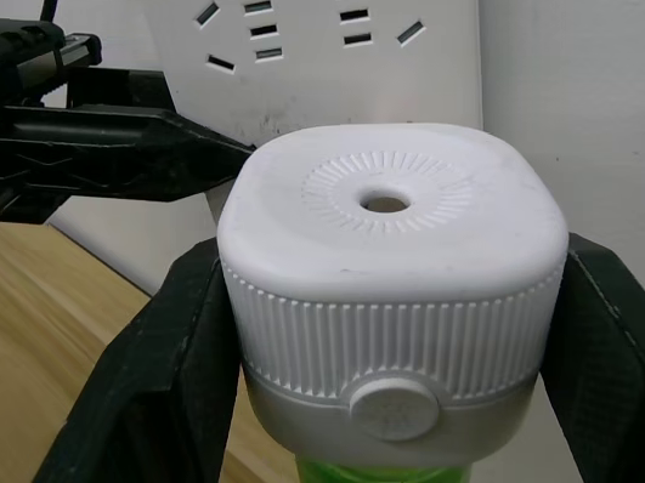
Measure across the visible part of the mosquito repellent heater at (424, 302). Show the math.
Actual size ≈ 4.9 cm
Opposite edges: (231, 302), (555, 302)
Apparent size = 555 − 231 = 324 px
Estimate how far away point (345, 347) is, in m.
0.066
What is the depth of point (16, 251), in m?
0.498
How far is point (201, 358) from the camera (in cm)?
6.6
